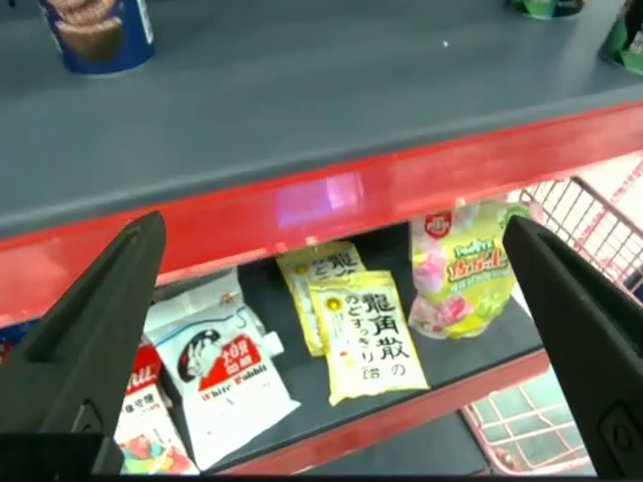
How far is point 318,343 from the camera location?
23.78 inches

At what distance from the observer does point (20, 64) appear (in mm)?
322

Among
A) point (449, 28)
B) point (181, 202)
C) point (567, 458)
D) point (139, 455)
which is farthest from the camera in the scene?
point (567, 458)

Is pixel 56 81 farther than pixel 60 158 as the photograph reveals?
Yes

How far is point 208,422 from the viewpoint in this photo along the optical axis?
0.52 m

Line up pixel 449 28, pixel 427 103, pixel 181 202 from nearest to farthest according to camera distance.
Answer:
pixel 181 202, pixel 427 103, pixel 449 28

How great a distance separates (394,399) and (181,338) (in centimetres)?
28.4

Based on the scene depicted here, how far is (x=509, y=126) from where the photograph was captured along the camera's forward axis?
26.3cm

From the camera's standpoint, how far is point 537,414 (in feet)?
3.26

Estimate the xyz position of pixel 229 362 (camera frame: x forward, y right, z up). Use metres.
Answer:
(0.547, -0.115, -0.152)

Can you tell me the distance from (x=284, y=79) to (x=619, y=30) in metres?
0.24

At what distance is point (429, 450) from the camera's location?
0.90 metres

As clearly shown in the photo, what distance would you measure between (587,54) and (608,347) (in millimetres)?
315

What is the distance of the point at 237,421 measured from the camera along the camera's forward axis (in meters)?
0.52

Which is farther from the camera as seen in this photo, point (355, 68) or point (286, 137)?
point (355, 68)

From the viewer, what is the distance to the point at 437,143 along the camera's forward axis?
0.825 ft

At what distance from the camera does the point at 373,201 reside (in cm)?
24.6

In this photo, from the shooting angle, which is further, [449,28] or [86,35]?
[449,28]

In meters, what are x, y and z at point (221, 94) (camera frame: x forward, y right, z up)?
(0.285, -0.065, 0.095)

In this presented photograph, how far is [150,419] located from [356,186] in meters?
0.42

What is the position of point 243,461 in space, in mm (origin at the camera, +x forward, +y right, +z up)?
(510, -92, -259)

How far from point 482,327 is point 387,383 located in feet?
0.55

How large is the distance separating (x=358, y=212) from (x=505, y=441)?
0.88 m
